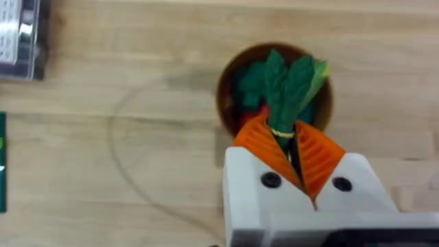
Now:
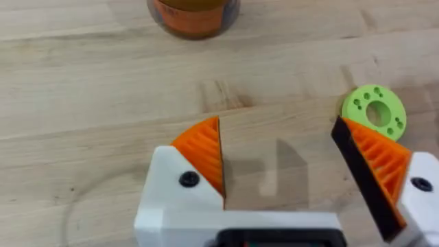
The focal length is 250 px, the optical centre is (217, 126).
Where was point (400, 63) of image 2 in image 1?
out of view
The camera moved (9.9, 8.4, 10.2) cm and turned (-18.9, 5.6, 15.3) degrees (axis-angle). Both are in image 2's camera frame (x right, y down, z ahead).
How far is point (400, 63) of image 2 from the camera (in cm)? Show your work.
Match in image 1: out of view, so can't triangulate
Depth ≈ 29.3 cm
